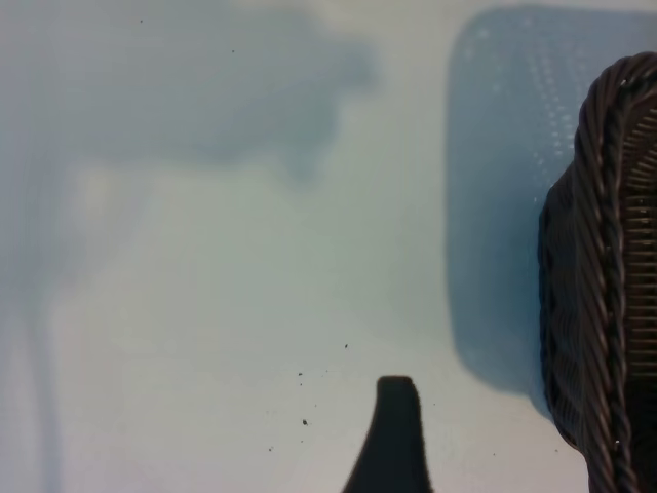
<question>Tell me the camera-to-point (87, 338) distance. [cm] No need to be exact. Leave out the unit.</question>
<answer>21</answer>
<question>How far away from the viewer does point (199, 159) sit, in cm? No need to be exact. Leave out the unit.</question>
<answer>22</answer>
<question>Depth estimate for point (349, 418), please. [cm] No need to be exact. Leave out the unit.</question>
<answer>22</answer>
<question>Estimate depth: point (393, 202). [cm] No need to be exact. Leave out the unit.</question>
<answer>23</answer>
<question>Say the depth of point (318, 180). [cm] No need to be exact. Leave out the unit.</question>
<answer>23</answer>
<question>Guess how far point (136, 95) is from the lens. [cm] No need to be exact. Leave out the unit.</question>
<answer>22</answer>
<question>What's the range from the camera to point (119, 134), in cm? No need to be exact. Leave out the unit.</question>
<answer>22</answer>
